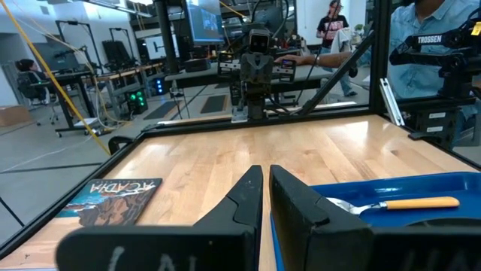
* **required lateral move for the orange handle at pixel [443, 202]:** Right.
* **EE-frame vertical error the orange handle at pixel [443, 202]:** 144 mm down.
